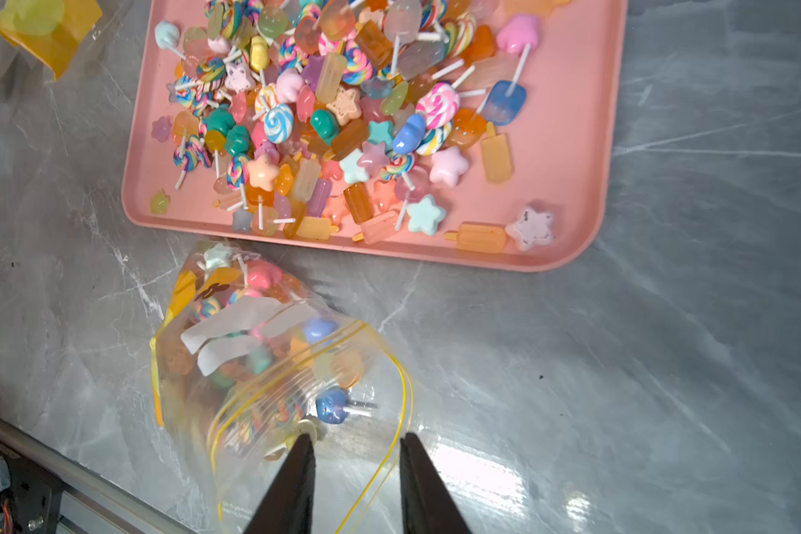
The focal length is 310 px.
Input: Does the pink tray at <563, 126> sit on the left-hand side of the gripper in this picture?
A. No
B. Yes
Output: A
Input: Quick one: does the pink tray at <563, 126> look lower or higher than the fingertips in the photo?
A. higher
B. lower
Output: A
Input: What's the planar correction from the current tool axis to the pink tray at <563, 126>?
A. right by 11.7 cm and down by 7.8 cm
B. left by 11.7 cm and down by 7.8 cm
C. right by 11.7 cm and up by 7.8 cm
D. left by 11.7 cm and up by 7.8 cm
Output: C
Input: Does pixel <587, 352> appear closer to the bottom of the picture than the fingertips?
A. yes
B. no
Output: B
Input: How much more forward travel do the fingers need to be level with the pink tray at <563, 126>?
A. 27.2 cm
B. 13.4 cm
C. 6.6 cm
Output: B
